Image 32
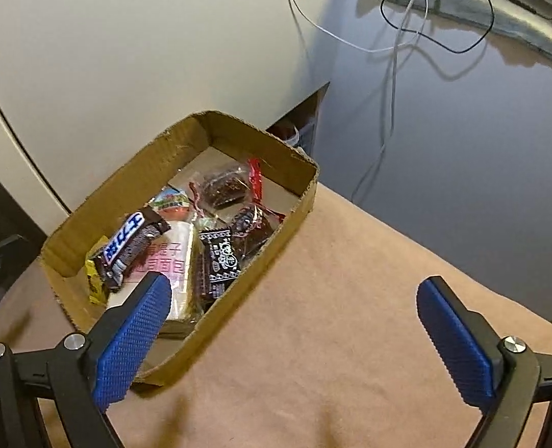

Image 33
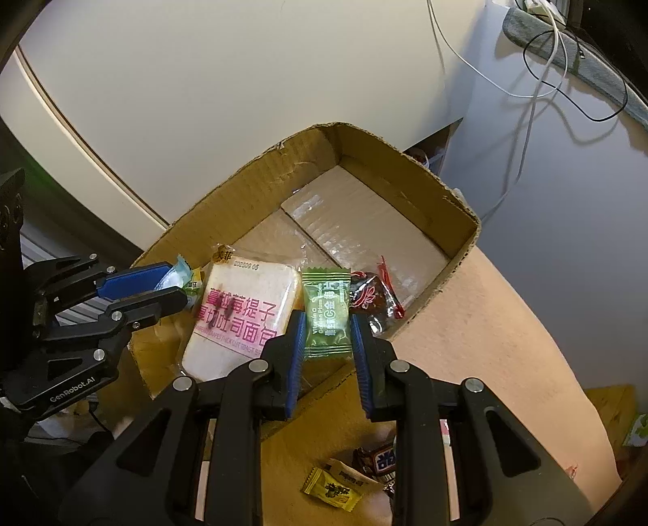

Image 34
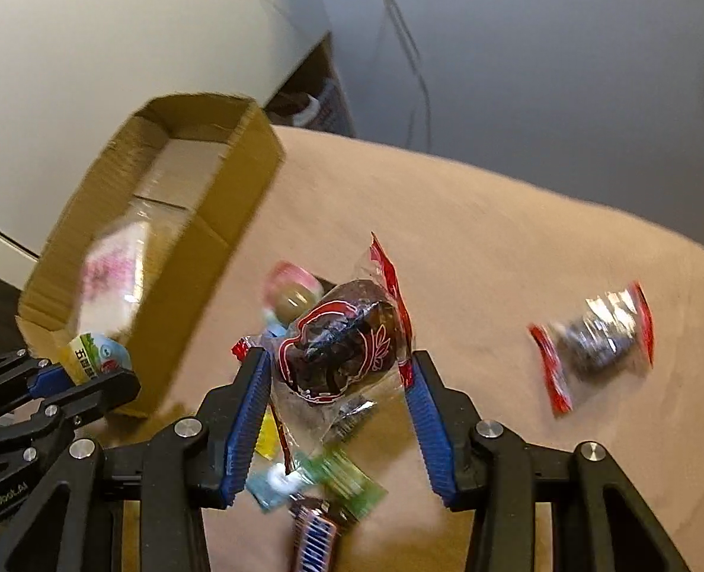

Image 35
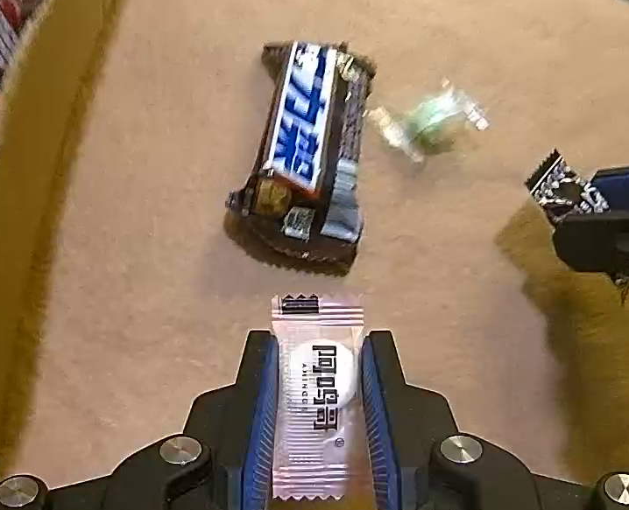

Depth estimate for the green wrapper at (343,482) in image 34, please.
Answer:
192 mm
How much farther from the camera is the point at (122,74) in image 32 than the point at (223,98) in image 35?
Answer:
131 mm
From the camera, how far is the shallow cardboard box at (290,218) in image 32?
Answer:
300 mm
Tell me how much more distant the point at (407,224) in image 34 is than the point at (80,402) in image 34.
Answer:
119 mm
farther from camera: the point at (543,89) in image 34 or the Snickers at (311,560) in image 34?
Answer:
the point at (543,89) in image 34
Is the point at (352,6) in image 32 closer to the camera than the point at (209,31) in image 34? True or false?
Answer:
false
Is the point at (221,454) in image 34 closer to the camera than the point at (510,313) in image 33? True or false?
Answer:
true
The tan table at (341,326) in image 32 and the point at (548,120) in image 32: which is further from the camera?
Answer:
the point at (548,120) in image 32
